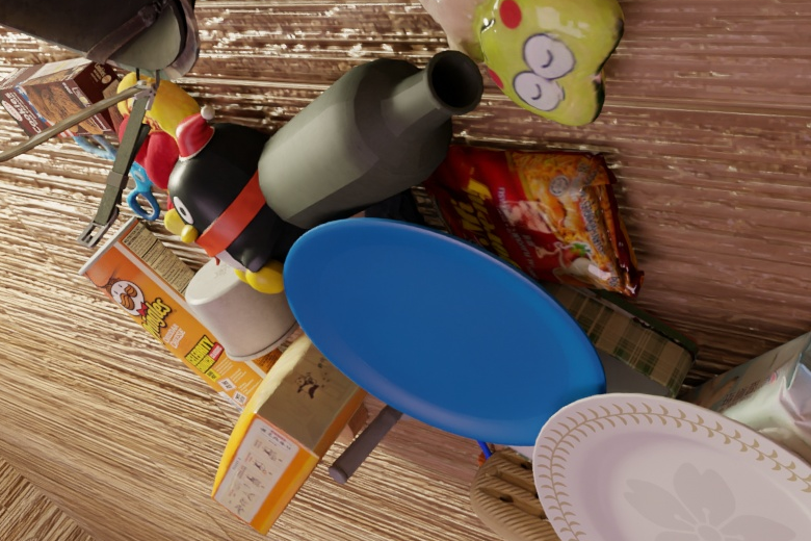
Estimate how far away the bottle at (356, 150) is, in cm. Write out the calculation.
Edge pixels: (260, 189), (483, 77)
Real size across the view: about 14.2 cm
Size in pixels = sqrt((483 - 260)^2 + (189 - 77)^2) = 250 px
Focal length: about 950 px
Depth = focal length * real size / size in pixels = 950 * 14.2 / 250 = 54.0 cm
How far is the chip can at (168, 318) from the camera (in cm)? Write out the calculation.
Edge pixels: (103, 244), (260, 384)
Real size across the view: about 20.6 cm
Size in pixels = sqrt((260 - 103)^2 + (384 - 244)^2) = 210 px
Depth = focal length * real size / size in pixels = 950 * 20.6 / 210 = 93.2 cm
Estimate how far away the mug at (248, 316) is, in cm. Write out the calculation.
Edge pixels: (205, 263), (279, 347)
Real size across the view: about 9.6 cm
Size in pixels = sqrt((279 - 205)^2 + (347 - 263)^2) = 112 px
Depth = focal length * real size / size in pixels = 950 * 9.6 / 112 = 81.4 cm
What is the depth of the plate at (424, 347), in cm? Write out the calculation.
Edge pixels: (296, 239), (583, 398)
Real size across the view: about 21.4 cm
Size in pixels = sqrt((583 - 296)^2 + (398 - 239)^2) = 328 px
Depth = focal length * real size / size in pixels = 950 * 21.4 / 328 = 62.0 cm
